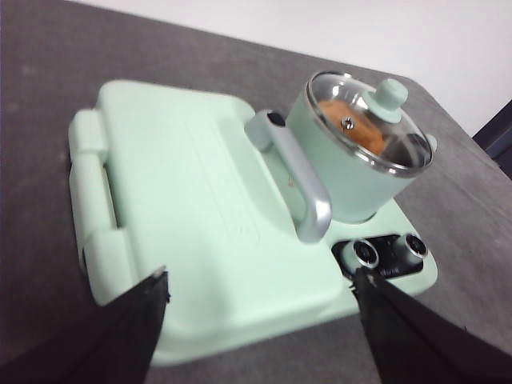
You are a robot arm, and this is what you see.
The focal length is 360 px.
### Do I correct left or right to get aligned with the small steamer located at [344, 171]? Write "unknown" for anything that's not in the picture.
right

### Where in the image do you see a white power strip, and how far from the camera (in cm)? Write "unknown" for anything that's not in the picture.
unknown

